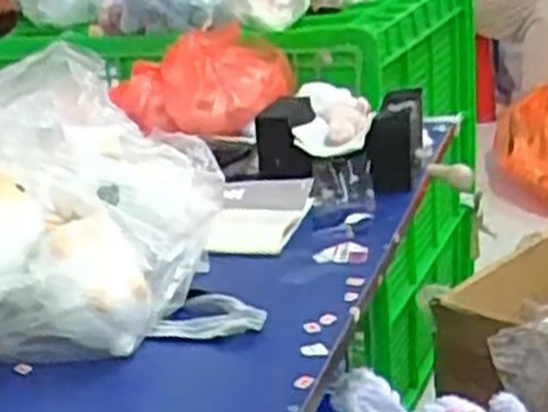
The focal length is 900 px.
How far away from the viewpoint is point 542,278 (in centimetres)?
145.5

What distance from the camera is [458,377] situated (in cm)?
126.9

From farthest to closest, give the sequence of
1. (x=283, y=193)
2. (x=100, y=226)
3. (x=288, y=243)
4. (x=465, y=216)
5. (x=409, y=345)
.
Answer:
(x=465, y=216), (x=409, y=345), (x=283, y=193), (x=288, y=243), (x=100, y=226)

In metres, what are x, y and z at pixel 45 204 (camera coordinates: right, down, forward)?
(-0.163, -0.001, 0.645)

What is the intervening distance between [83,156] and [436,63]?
100.4 centimetres

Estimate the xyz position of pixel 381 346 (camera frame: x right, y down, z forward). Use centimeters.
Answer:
(16.1, 21.0, 134.3)

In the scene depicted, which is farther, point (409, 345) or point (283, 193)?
point (409, 345)

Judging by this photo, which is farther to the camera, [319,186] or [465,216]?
[465,216]

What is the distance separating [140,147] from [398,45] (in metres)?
0.669

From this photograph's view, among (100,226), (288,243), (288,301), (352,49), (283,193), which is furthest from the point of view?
(352,49)

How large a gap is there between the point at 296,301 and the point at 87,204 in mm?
162

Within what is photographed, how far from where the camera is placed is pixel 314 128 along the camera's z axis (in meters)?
0.907

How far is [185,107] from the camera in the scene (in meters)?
0.972

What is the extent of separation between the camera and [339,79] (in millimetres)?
1112

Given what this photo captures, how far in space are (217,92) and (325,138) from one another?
13.5 cm

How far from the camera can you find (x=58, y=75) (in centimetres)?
66.9

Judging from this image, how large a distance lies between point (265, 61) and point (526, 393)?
1.558 feet

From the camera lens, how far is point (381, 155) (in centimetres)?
85.5

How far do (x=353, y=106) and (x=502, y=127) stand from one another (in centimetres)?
174.9

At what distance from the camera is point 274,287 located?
66.1 cm

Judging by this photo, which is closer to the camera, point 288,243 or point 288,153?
point 288,243

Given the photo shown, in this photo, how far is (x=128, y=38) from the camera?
1.186 meters

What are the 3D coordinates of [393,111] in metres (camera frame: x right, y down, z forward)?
(0.111, -0.087, 0.848)
